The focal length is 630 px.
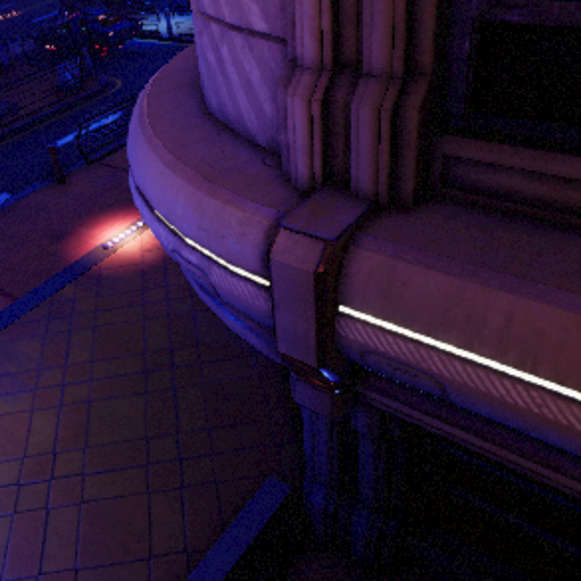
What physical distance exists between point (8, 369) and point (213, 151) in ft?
21.7

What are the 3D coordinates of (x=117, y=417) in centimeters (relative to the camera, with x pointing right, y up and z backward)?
(-259, -185, -933)

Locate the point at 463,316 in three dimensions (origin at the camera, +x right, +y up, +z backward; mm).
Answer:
(999, -131, -4047)

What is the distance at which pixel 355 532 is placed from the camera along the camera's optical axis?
7238 mm

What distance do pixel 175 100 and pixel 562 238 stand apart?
4.17 meters

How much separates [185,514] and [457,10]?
6.53 meters

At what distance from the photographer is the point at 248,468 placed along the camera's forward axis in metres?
8.62

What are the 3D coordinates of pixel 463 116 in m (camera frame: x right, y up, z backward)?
(1.14, 1.20, -4.45)

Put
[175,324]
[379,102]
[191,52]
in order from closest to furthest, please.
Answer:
[379,102], [191,52], [175,324]

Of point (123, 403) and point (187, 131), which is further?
point (123, 403)

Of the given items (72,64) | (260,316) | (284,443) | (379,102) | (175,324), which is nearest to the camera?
(379,102)

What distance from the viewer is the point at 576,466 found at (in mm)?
4671

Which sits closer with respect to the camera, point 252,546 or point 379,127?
point 379,127

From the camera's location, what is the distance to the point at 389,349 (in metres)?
4.42

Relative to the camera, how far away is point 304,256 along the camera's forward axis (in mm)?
4288

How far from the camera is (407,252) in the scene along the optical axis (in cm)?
424

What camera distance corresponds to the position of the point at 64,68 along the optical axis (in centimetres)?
2053

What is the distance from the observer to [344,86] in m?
4.41

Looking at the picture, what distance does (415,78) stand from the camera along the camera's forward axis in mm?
4206

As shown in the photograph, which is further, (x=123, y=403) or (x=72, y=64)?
(x=72, y=64)

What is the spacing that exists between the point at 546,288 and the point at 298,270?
145 centimetres

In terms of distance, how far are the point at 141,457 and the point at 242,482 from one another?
1.46 metres

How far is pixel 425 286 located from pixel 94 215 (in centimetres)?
1143
